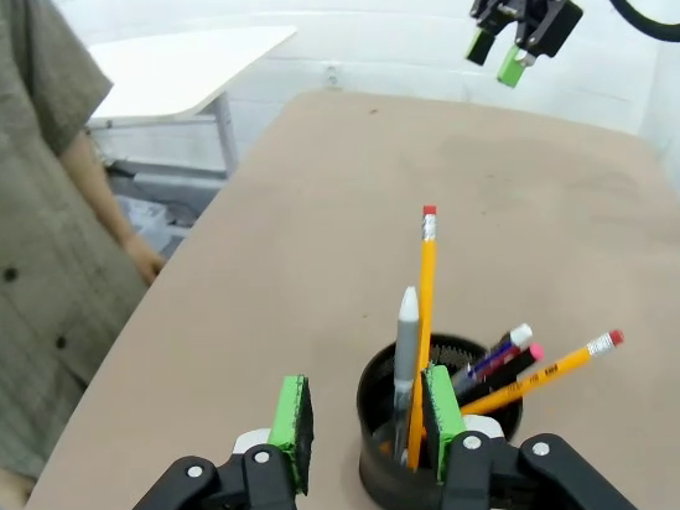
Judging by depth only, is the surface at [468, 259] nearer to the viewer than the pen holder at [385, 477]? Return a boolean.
false
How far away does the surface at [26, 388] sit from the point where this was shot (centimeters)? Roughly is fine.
39 centimeters
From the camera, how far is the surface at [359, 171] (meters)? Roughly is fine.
0.52 meters
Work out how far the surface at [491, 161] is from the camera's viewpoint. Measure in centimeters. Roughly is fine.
54 centimeters
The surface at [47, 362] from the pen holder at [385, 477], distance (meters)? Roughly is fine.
0.40 meters
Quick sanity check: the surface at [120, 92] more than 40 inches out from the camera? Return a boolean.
false
